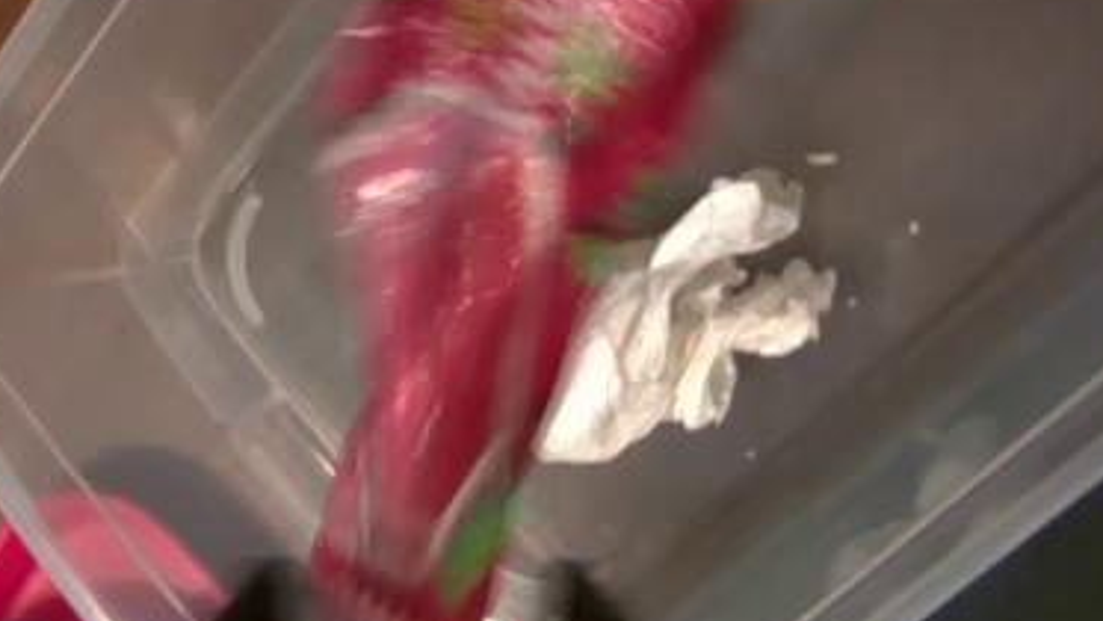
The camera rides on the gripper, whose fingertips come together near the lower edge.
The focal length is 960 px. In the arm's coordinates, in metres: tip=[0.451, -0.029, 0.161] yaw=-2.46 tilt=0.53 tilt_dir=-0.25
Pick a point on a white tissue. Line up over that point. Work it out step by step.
White tissue: at (681, 311)
Spot straight below the gripper: (615, 397)
Error right in the picture ≈ 0.014 m
Error up in the picture ≈ 0.019 m
Picture right, in the arm's axes = (cos(yaw), sin(yaw)) = (cos(-2.46), sin(-2.46)) = (-0.777, -0.630)
Picture up, in the arm's axes = (-sin(yaw), cos(yaw)) = (0.630, -0.777)
Move = error right · picture right + error up · picture up = 0.014 · (-0.777, -0.630) + 0.019 · (0.630, -0.777) = (0.001, -0.024) m
Goal = tip + move = (0.451, -0.029) + (0.001, -0.024) = (0.452, -0.053) m
Distance to move = √(0.001² + (-0.024)²) = 0.024 m
Lined up before moving (within 0.02 m)? 0.024 ≥ 0.02, so no
